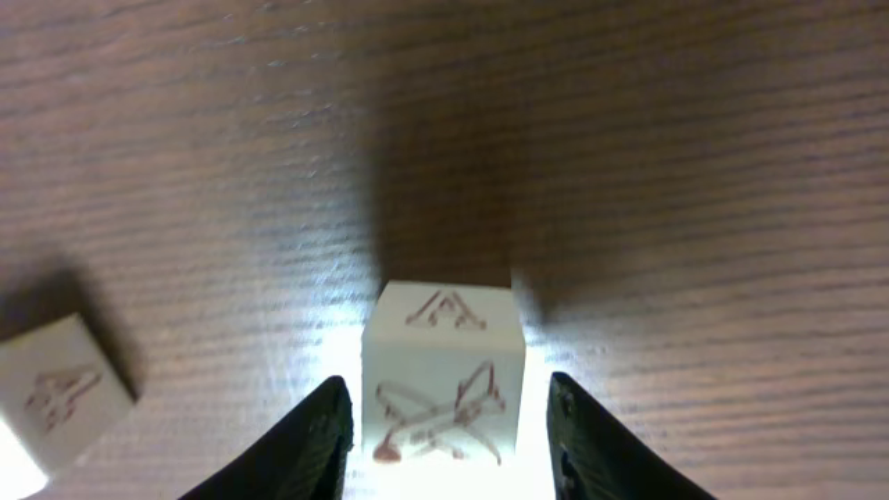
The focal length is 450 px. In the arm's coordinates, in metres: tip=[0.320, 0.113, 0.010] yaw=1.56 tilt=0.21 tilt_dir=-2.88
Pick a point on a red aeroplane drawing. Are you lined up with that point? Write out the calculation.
Red aeroplane drawing: pixel (445, 396)
Spot straight below the gripper: (439, 413)
Error right in the image ≈ 0.002 m
Error up in the image ≈ 0.010 m
Image right, in the arm's axes = (cos(yaw), sin(yaw)) = (cos(1.56), sin(1.56)) = (0.011, 1.000)
Image up, in the arm's axes = (-sin(yaw), cos(yaw)) = (-1.000, 0.011)
Move = error right × image right + error up × image up = 0.002 × (0.011, 1.000) + 0.010 × (-1.000, 0.011) = (-0.010, 0.002) m
Target = tip + move = (0.320, 0.113) + (-0.010, 0.002) = (0.310, 0.115) m
Distance to move = √((-0.010)² + 0.002²) = 0.010 m
Lined up (within 0.02 m)? 0.010 < 0.02, so yes
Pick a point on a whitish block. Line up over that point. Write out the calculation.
Whitish block: pixel (50, 396)
Spot straight below the gripper: (439, 413)
Error right in the image ≈ -0.091 m
Error up in the image ≈ -0.002 m
Image right, in the arm's axes = (cos(yaw), sin(yaw)) = (cos(1.56), sin(1.56)) = (0.011, 1.000)
Image up, in the arm's axes = (-sin(yaw), cos(yaw)) = (-1.000, 0.011)
Move = error right × image right + error up × image up = -0.091 × (0.011, 1.000) + (-0.002) × (-1.000, 0.011) = (0.001, -0.091) m
Target = tip + move = (0.320, 0.113) + (0.001, -0.091) = (0.321, 0.022) m
Distance to move = √(0.001² + (-0.091)²) = 0.091 m
Lined up already (within 0.02 m)? 0.091 ≥ 0.02, so no
